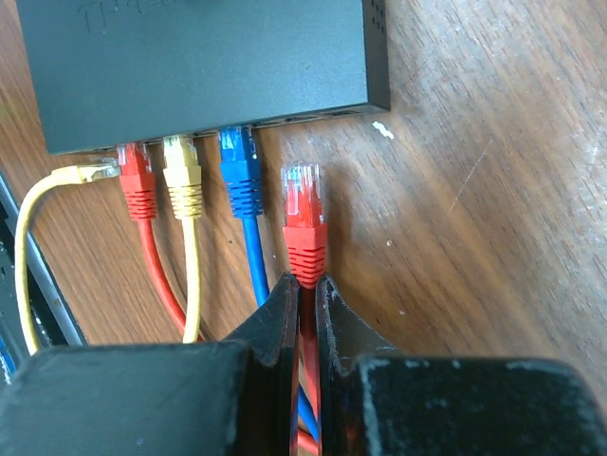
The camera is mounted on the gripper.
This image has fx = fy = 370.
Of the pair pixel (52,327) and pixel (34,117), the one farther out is pixel (52,327).
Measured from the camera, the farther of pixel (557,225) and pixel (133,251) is pixel (133,251).
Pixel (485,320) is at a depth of 13 cm.
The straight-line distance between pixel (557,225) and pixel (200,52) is 13 cm.
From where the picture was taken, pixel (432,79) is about 12 cm away.
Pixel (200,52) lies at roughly 13 cm from the camera.
